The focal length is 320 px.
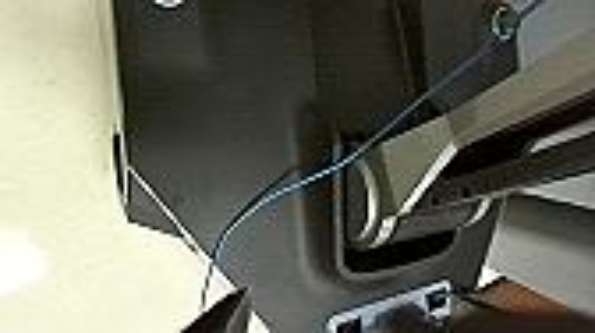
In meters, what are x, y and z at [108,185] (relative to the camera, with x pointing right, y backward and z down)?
(-0.360, -0.610, 0.037)

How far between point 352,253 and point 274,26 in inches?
12.61

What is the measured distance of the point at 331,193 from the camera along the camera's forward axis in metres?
0.387

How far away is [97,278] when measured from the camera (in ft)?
2.055

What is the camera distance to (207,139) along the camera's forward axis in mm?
370

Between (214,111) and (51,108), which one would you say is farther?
(51,108)

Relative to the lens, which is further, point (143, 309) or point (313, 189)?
point (143, 309)

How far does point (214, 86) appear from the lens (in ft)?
1.242

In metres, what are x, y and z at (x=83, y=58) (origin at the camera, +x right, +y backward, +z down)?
(-0.384, -0.576, -0.194)

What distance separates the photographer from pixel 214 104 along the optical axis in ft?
1.235

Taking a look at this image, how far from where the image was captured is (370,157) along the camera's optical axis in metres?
0.365

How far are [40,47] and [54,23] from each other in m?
0.050

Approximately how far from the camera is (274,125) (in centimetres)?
39.5

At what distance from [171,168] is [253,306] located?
18.7 cm

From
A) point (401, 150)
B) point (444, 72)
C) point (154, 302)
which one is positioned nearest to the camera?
point (401, 150)

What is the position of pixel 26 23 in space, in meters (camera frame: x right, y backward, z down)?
(-0.460, -0.545, -0.244)

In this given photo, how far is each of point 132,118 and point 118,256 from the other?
408 millimetres

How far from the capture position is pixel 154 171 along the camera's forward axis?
348 millimetres

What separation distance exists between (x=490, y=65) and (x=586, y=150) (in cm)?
42.6

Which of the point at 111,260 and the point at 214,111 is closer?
the point at 214,111

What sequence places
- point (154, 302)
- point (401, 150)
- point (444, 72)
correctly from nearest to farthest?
point (401, 150), point (444, 72), point (154, 302)

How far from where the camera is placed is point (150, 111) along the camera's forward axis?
354mm

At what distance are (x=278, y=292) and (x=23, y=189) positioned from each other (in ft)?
1.667
